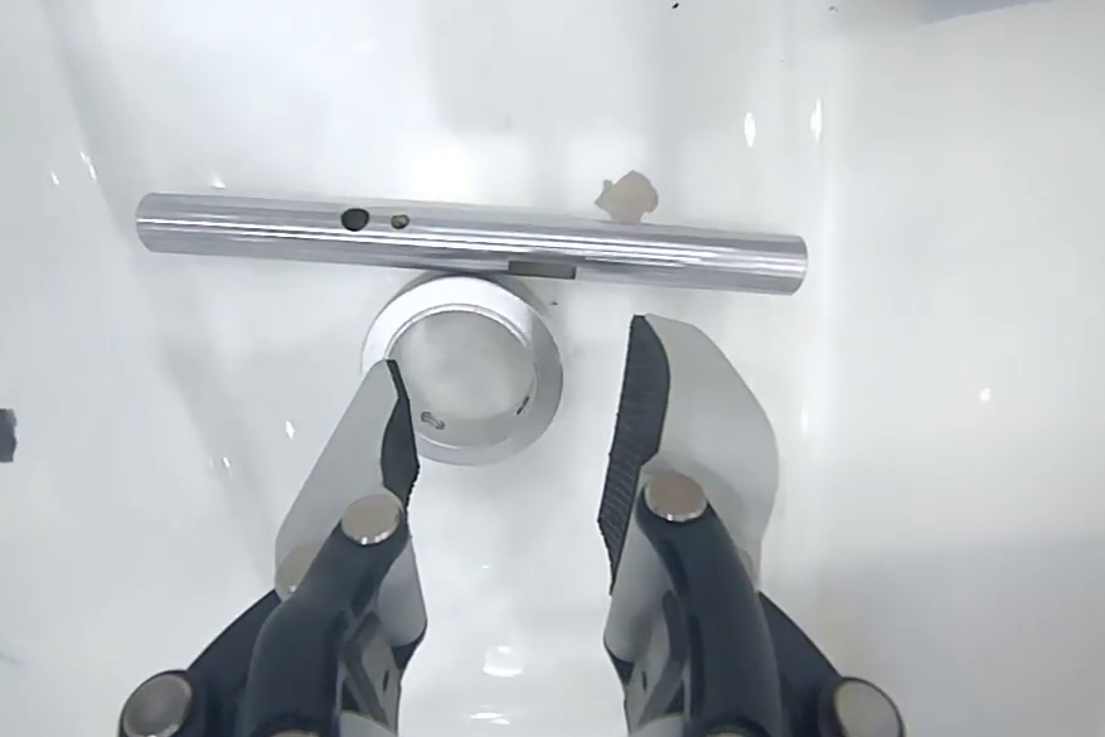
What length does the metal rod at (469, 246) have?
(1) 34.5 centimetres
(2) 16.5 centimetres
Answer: (2) 16.5 centimetres
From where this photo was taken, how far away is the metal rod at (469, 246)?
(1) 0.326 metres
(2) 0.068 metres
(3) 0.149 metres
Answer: (3) 0.149 metres
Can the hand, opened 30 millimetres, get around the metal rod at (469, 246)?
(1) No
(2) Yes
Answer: (2) Yes
